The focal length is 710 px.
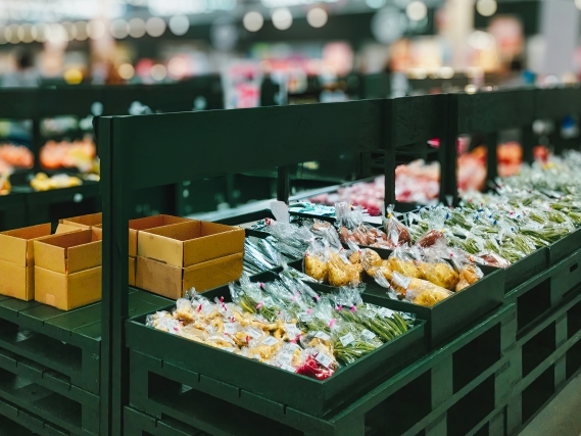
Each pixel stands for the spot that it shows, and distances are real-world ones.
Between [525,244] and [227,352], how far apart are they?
1698 millimetres

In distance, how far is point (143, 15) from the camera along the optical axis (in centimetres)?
2611

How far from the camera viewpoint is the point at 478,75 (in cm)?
876

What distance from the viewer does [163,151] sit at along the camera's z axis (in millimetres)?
2339

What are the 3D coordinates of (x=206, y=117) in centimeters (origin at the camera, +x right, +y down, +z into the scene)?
(-29, -35, 247)

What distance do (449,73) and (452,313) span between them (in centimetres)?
707

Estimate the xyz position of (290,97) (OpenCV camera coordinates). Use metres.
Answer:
(0.00, -1.58, 9.33)

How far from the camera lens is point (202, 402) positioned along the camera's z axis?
2.26 meters

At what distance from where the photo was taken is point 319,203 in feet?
13.3

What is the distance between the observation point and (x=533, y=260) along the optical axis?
305 centimetres

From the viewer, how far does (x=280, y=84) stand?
8.55m

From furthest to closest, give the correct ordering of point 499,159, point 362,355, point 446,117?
point 499,159 > point 446,117 > point 362,355

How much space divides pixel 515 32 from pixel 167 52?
13950 mm

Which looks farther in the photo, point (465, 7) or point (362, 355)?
point (465, 7)

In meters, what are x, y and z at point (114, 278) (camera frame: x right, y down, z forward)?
(-0.57, 0.20, 2.33)

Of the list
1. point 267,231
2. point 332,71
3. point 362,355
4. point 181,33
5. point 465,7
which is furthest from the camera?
point 181,33

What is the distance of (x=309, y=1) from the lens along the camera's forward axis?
18.9 metres

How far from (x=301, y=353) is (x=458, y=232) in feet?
4.67

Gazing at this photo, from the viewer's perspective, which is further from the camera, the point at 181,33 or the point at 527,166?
the point at 181,33

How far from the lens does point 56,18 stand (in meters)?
21.2

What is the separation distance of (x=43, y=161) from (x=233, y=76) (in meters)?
2.85

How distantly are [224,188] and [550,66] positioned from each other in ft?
15.7
